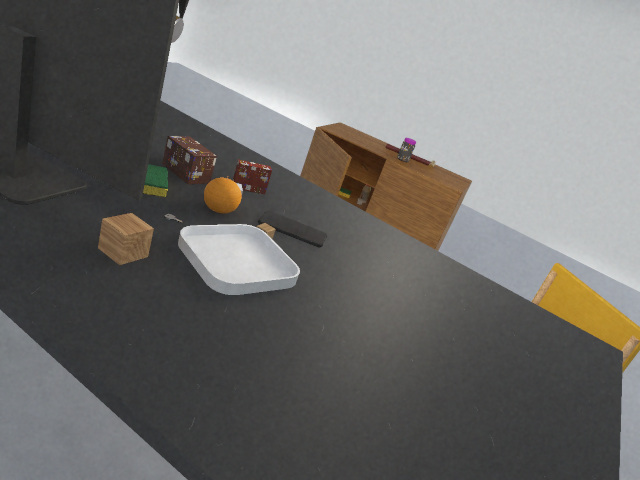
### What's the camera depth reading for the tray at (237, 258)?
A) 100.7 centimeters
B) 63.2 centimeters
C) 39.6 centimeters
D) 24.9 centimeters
A)

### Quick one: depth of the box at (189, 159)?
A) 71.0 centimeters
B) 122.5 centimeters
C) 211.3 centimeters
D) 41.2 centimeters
B)

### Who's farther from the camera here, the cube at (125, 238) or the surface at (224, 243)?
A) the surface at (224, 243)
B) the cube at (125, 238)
A)

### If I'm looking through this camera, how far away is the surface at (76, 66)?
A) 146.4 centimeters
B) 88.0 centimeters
B)

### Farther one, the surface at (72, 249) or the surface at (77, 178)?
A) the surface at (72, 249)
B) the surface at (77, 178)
B)

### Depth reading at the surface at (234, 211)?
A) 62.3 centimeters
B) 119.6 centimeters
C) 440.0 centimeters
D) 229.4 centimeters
B)

